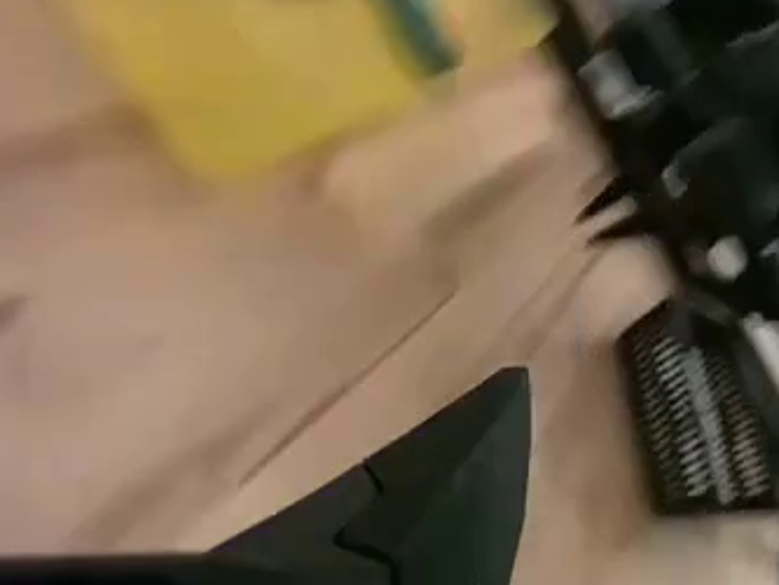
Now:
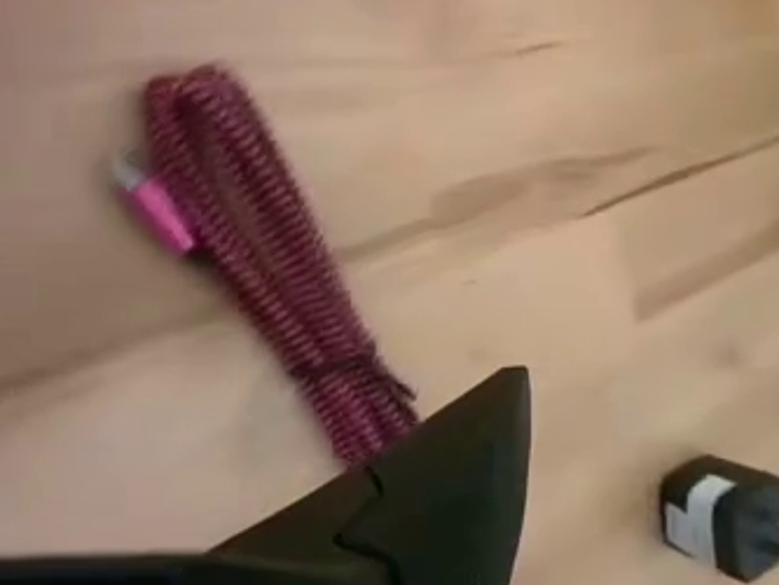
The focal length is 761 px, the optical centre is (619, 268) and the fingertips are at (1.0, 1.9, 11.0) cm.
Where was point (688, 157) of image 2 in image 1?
[329, 386]
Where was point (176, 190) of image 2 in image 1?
out of view
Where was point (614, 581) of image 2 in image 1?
out of view
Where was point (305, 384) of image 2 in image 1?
out of view
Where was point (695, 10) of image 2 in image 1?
[286, 260]
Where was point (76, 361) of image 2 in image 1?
out of view
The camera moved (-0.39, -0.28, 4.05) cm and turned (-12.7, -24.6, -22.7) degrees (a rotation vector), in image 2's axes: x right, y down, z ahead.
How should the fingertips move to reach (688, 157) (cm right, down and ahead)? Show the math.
In image 1: (329, 386)
Lens distortion: small, but the point shifts too little to triangulate reliably
Depth by eye ≈ 28.2 cm
Right of the camera = (x - centre x) × depth / focal length = (688 - 619) × 28.2 / 761 = 2.6 cm
Down from the camera = (y - centre y) × depth / focal length = (157 - 268) × 28.2 / 761 = -4.1 cm
From the fingertips = (right, down, depth) - fingertips = (2.6, -4.1, 28.2) - (1.0, 1.9, 11.0) = (1.6, -6.0, 17.2) cm
If I closed now, would that point be between the fingertips? no
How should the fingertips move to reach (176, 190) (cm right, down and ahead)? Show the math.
In image 1: out of view, so can't triangulate
Depth by eye ≈ 16.8 cm
Right of the camera = (x - centre x) × depth / focal length = (176 - 619) × 16.8 / 761 = -9.8 cm
Down from the camera = (y - centre y) × depth / focal length = (190 - 268) × 16.8 / 761 = -1.7 cm
From the fingertips = (right, down, depth) - fingertips = (-9.8, -1.7, 16.8) - (1.0, 1.9, 11.0) = (-10.8, -3.6, 5.8) cm
If I closed now, would that point be between the fingertips? no
